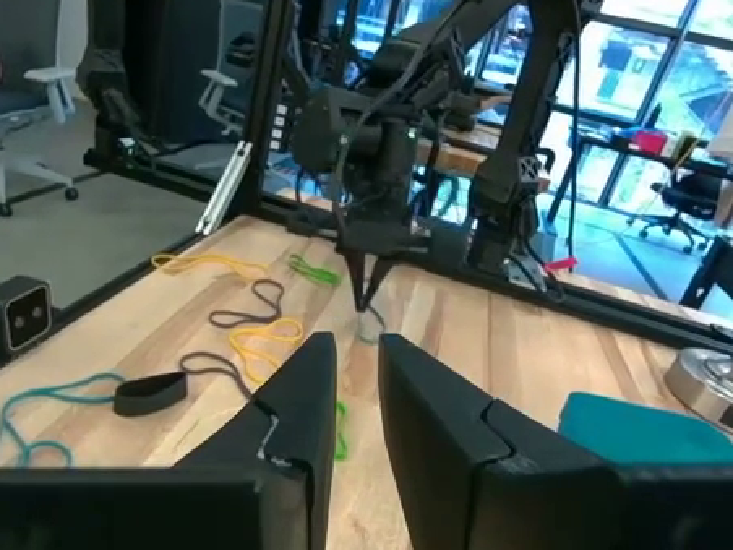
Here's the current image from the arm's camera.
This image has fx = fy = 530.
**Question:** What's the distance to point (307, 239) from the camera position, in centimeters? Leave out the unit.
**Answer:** 75.5

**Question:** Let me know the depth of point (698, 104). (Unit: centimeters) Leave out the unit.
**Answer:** 453.0

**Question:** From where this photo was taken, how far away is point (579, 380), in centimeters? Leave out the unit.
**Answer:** 59.0

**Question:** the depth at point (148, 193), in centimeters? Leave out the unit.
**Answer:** 303.6

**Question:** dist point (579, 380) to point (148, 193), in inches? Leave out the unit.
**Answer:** 116.0

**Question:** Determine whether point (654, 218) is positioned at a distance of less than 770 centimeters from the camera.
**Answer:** Yes.

